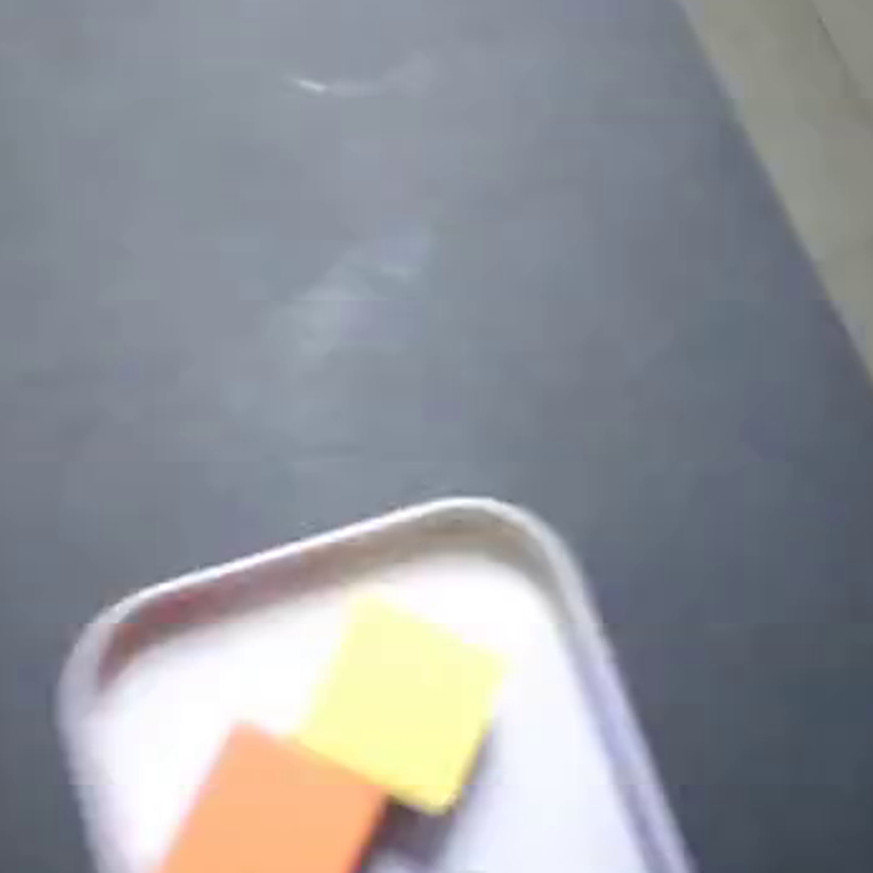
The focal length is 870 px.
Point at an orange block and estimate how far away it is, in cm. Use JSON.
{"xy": [273, 836], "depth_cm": 12.9}
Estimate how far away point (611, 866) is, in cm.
14.6
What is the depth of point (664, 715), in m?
0.15
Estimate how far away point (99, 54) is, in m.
0.16
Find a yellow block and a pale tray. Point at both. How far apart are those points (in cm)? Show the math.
Yellow block: pixel (404, 702), depth ≈ 13.3 cm
Pale tray: pixel (109, 659), depth ≈ 14.6 cm
Gap across the image ≈ 4.8 cm
Depth gap = 14.6 − 13.3 = 1.3 cm
Total distance = √(gap across the image² + depth gap²) = √(4.8² + 1.3²) = 5.0 cm
